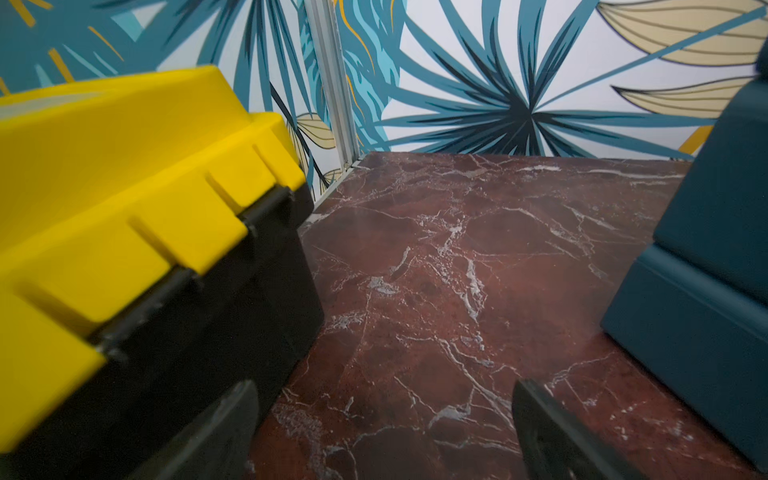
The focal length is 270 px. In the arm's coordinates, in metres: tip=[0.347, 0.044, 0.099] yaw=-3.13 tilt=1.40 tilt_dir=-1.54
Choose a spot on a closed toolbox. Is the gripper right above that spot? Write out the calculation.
Closed toolbox: pixel (125, 208)
Where the gripper would land: (395, 475)
Gap right in the image: about -0.073 m
Gap up in the image: about 0.024 m
Image right, in the arm's axes = (cos(yaw), sin(yaw)) = (cos(-3.13), sin(-3.13)) = (-1.000, -0.012)
Image up, in the arm's axes = (-sin(yaw), cos(yaw)) = (0.012, -1.000)
Move = gap right * image right + gap up * image up = -0.073 * (-1.000, -0.012) + 0.024 * (0.012, -1.000) = (0.073, -0.023) m
New position = tip + move = (0.347, 0.044) + (0.073, -0.023) = (0.420, 0.021) m
Length of the move = sqrt(0.073^2 + (-0.023)^2) = 0.077 m
Lined up (within 0.02 m)? 0.077 >= 0.02, so no
